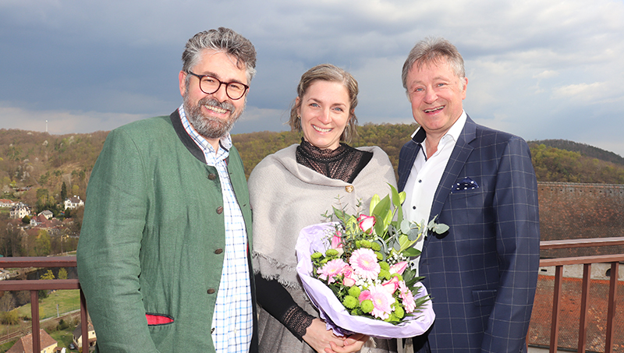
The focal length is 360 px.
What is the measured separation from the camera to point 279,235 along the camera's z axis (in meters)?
1.75

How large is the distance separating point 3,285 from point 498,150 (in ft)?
8.54

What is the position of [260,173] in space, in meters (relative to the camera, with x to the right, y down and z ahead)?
(-0.27, -0.02, 1.88)

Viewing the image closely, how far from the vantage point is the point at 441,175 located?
1.87 metres

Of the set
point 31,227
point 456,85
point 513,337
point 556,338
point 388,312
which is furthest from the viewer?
point 31,227

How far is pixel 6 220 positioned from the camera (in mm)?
38281

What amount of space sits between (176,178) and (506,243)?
1.40 m

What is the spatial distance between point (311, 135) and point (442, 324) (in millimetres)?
1128

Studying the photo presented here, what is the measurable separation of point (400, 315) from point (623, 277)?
40.4 metres

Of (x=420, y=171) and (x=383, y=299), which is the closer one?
(x=383, y=299)

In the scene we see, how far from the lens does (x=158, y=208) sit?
1286 millimetres

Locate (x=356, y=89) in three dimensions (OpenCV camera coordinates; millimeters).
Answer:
(237, -470, 1947)

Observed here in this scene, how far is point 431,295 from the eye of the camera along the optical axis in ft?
5.68

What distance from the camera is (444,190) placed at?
172 cm

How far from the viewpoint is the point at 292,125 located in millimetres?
2121

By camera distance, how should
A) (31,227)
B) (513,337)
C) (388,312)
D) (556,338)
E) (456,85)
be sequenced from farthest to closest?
(31,227) > (556,338) > (456,85) > (513,337) > (388,312)

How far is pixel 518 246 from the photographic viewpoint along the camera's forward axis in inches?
60.8

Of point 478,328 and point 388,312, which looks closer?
point 388,312

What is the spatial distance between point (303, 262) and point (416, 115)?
1083mm

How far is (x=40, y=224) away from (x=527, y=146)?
47045mm

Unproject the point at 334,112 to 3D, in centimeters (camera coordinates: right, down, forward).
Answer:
(12, -34, 190)

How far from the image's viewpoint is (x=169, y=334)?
4.30 ft

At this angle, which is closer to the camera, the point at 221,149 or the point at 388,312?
the point at 388,312
